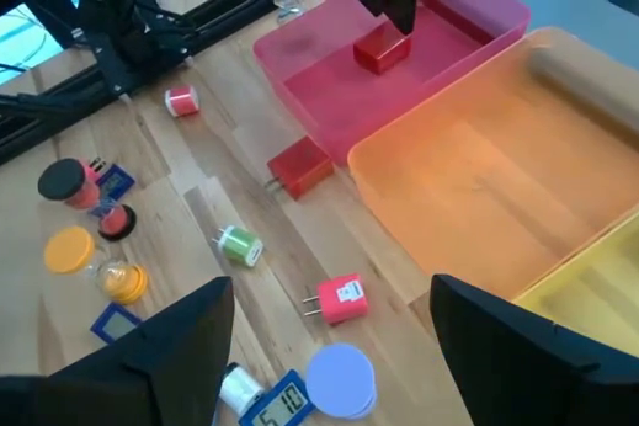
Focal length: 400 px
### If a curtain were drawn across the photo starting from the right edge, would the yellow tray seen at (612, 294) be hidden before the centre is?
Yes.

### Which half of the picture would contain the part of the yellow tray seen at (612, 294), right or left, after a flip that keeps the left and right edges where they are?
Right.

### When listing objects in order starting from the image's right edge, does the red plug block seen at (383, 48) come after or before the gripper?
Before.

